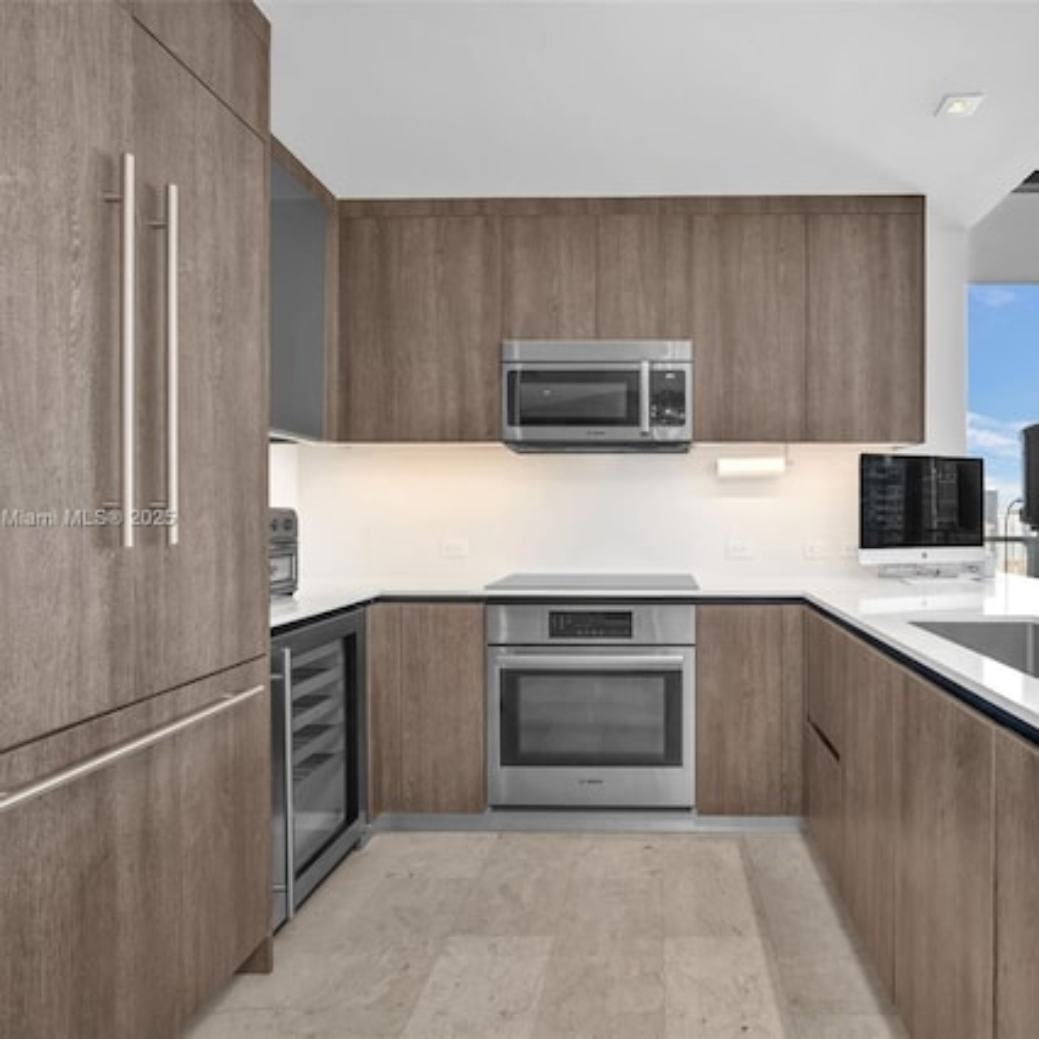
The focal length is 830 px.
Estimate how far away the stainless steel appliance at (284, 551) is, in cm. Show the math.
Edge pixels: (283, 507), (283, 596)
Real span ≈ 29.9 cm
Apparent span = 596 - 507 = 89 px
Depth = focal length · real span / apparent span = 830 · 29.9 / 89 = 278.8 cm
